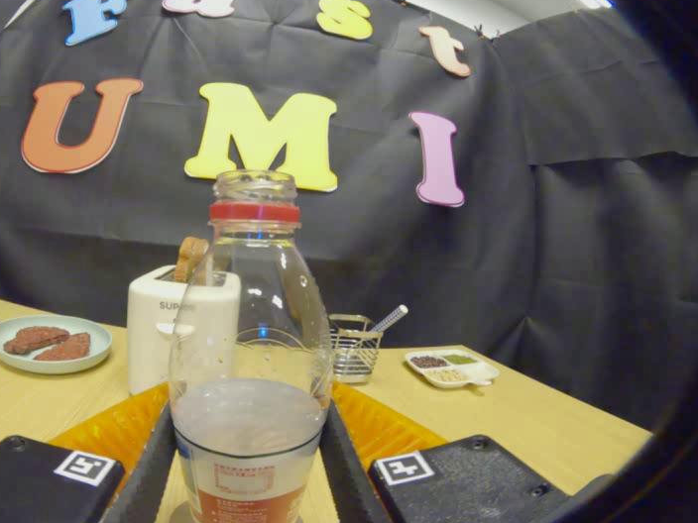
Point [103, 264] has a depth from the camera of 0.523 m.
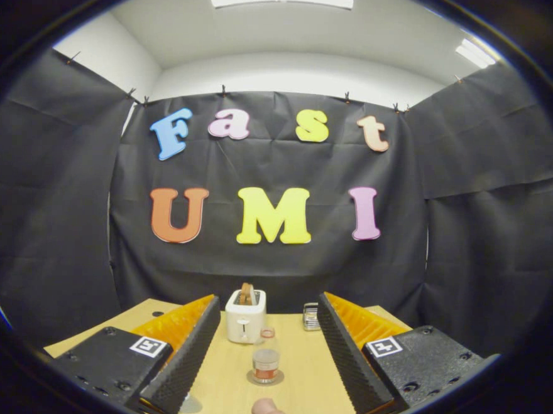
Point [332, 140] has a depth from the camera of 1.077 m.
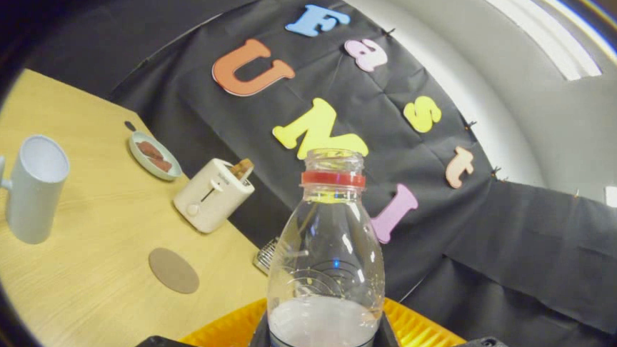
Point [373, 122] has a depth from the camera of 1.029 m.
